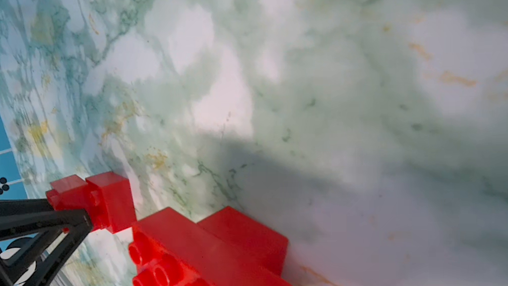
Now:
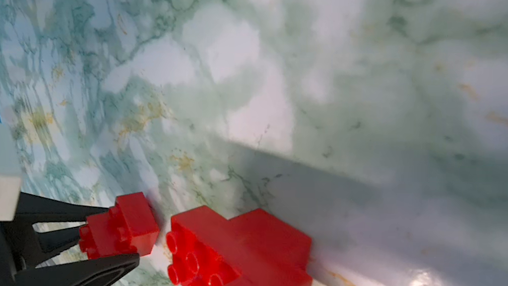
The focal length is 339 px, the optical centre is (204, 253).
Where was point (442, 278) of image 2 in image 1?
[412, 267]
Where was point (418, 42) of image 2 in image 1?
[362, 2]
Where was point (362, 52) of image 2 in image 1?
[309, 22]
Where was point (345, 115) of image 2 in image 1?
[300, 93]
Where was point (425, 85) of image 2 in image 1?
[375, 50]
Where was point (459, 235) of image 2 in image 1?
[425, 216]
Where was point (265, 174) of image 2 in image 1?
[231, 165]
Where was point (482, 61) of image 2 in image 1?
[430, 15]
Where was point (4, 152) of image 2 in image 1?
moved
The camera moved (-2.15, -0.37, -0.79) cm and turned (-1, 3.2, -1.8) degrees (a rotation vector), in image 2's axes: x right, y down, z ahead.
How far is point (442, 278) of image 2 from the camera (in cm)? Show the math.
Match in image 1: (412, 267)
Lens distortion: small
Corrected for the turn = (412, 267) rotated by (1, -3.2, 1.8) degrees = (386, 267)
Parallax in x = 386 - 442 = -56 px
Pixels from centre = 386 - 204 = 182 px
Depth = (focal length * move right - pixels from centre * move ahead) / parallax = (339 * (-2.15) - 182 * (-0.79)) / (-56) = (-728.85 - (-143.78)) / (-56) = -585.07 / (-56) = 10.4 cm
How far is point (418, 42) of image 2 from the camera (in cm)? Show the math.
Match in image 1: (362, 2)
Lens distortion: small, but non-square pixels can throw off triangulation
Estimated depth ≈ 8.9 cm
